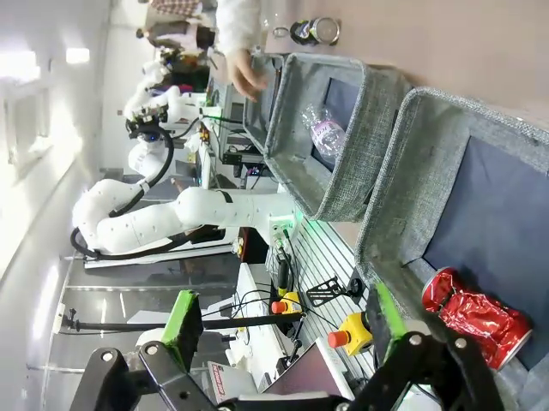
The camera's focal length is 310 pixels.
> Which one is deeper in the image, the surface at (510, 396) or the surface at (359, 270)?
surface at (359, 270)
> what is distance of the surface at (48, 181) to the camera
(Unit: cm) Leave out the unit.
294.8
> Guess how far the surface at (226, 157) is from the lens. (Unit: cm) Leave out the unit.
255.3
> depth of the surface at (83, 395)
(Unit: cm) Leave out the unit.
6.8
